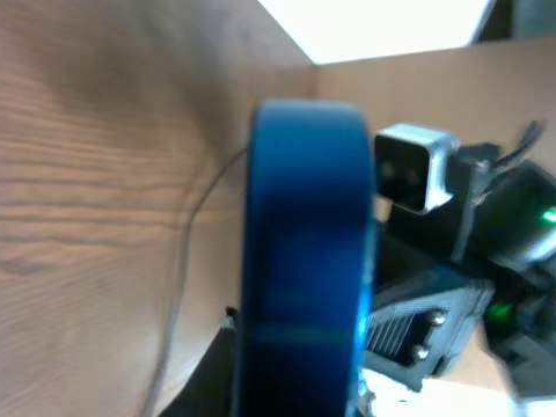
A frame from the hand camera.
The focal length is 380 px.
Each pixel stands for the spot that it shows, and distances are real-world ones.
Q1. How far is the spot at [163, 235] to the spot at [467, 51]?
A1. 81.5 cm.

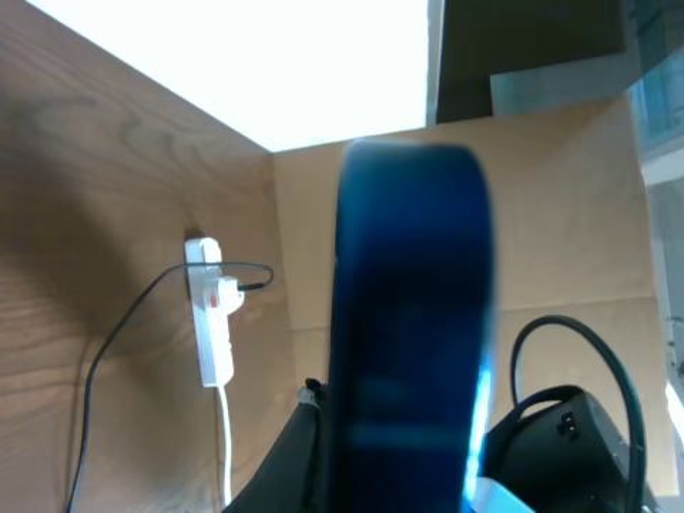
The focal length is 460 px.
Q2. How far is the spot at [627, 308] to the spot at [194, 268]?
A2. 82.7 cm.

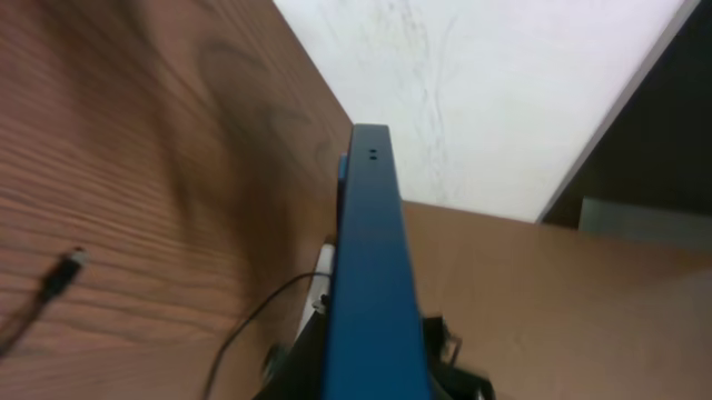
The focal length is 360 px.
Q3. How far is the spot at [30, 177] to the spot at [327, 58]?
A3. 33.6 cm.

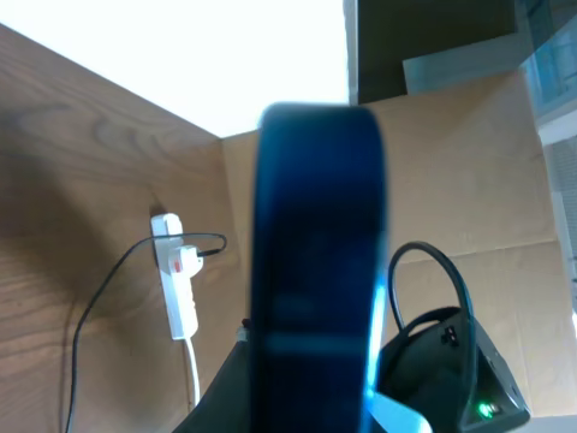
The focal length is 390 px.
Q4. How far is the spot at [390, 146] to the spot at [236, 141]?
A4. 40.5 cm.

